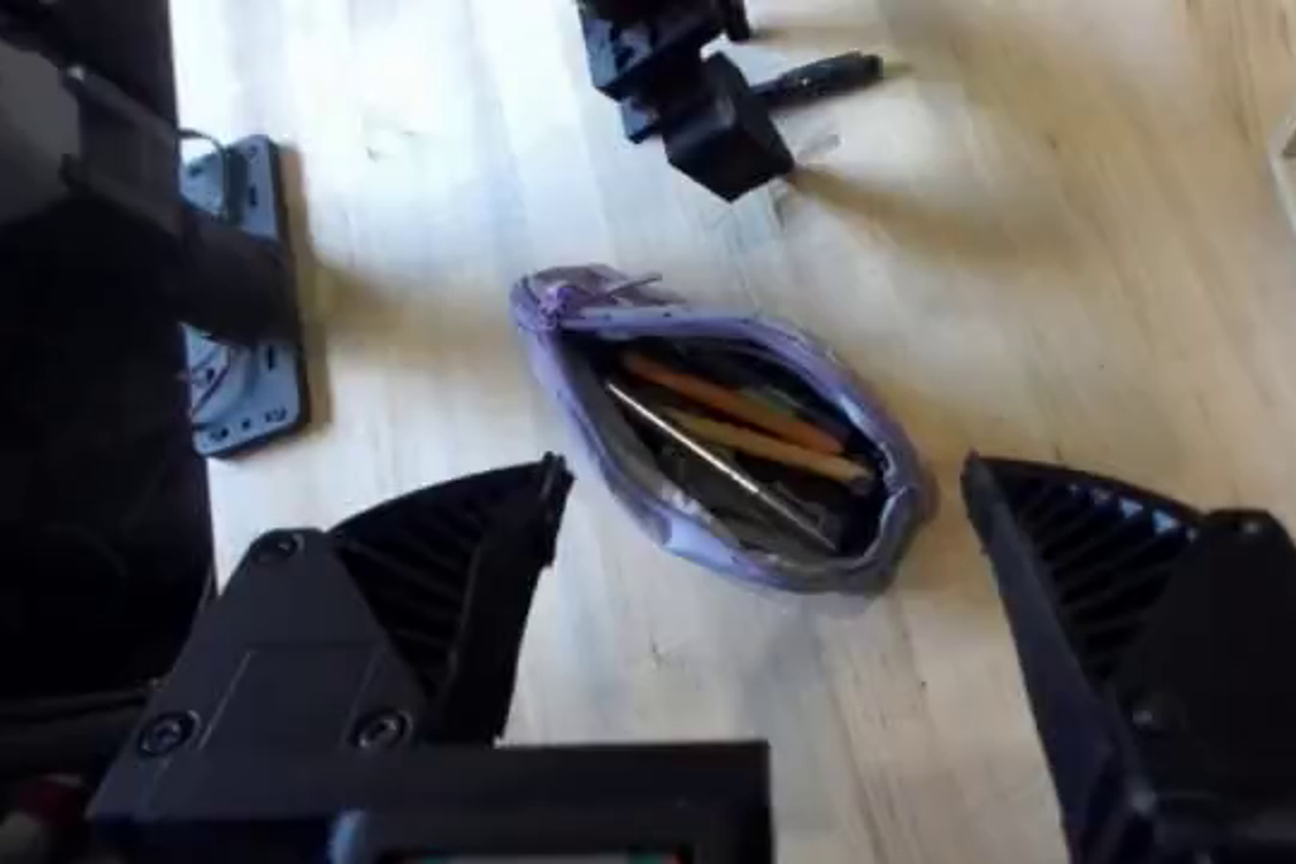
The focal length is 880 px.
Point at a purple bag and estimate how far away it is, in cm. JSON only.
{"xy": [608, 303], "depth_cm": 40.1}
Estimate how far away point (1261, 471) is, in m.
0.390
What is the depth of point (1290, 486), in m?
0.386
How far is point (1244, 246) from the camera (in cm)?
41.8
